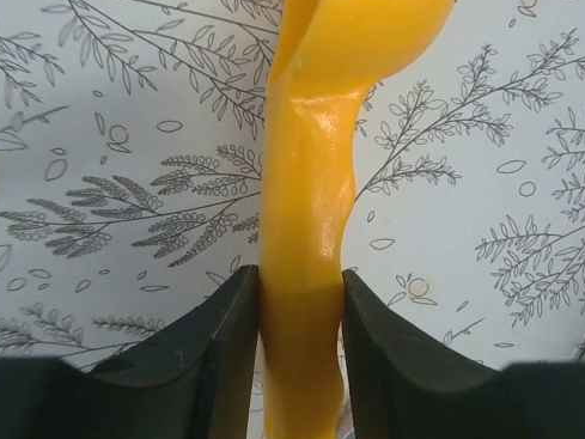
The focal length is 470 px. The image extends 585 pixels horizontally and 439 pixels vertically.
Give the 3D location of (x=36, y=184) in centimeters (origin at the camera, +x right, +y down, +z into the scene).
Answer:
(-8.4, -1.1, 15.4)

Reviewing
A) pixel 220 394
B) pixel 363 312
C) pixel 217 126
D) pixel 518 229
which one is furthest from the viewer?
pixel 518 229

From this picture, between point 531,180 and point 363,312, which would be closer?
point 363,312

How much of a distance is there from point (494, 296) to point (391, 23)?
12.0cm

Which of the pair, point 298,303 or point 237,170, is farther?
point 237,170

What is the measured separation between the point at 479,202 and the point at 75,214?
14.3 centimetres

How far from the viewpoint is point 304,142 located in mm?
124

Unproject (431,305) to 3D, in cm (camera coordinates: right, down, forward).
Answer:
(5.4, 3.3, 18.0)

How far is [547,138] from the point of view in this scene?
17.1 cm

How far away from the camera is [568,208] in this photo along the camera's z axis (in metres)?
0.18

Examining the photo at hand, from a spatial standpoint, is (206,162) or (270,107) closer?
(270,107)

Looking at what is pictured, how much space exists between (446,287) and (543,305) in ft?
0.14

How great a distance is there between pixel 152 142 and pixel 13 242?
0.06 meters

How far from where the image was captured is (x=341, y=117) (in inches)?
4.91

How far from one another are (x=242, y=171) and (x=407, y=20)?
75 millimetres

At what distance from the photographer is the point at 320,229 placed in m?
0.13

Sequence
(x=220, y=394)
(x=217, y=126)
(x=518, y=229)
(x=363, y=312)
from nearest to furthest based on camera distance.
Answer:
1. (x=220, y=394)
2. (x=363, y=312)
3. (x=217, y=126)
4. (x=518, y=229)

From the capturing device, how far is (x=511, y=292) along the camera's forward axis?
0.600 feet

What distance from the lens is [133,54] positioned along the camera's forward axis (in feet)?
0.49

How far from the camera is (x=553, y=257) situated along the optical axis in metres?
0.18

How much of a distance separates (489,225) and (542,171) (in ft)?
0.09

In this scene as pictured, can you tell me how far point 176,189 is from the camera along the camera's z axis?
0.523ft

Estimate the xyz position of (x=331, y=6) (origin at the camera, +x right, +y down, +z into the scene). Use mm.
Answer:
(9, -47, 104)
